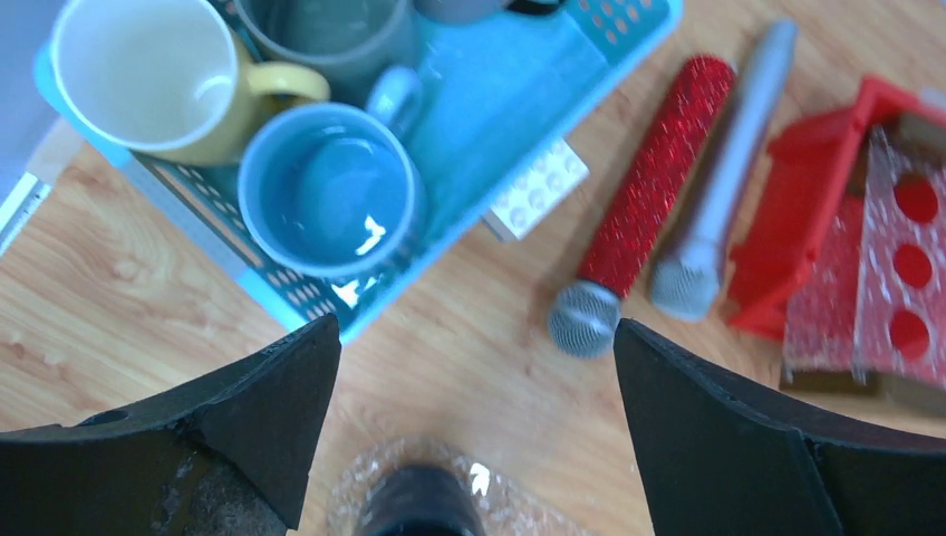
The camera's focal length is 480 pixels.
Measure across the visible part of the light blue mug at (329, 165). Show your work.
Physical size ≈ 9.2 cm
Opposite edges: (327, 102), (335, 280)
Apparent size = sqrt((335 - 327)^2 + (280 - 102)^2) = 178 px
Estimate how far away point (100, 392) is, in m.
0.32
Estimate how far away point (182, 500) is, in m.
0.07
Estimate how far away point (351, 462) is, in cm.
34.4
